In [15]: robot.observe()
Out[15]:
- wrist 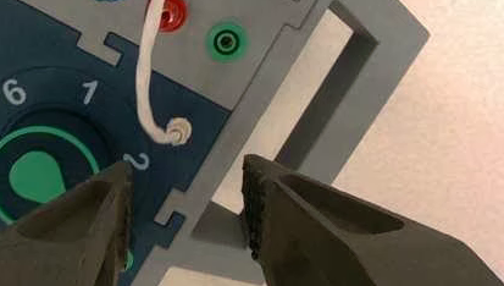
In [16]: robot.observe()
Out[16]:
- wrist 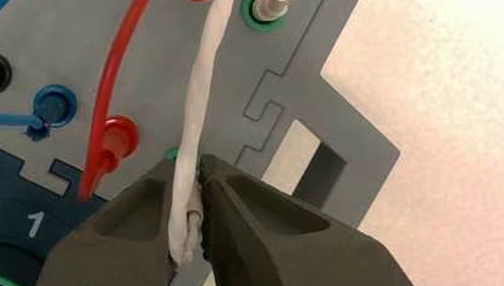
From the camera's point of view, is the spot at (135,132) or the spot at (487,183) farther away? spot at (487,183)
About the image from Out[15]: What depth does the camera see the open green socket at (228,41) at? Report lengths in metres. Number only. 0.184
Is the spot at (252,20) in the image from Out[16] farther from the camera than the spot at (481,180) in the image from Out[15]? no
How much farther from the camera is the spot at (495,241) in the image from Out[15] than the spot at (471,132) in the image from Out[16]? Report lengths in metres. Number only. 0.048
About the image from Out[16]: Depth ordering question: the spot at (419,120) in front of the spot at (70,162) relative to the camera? no
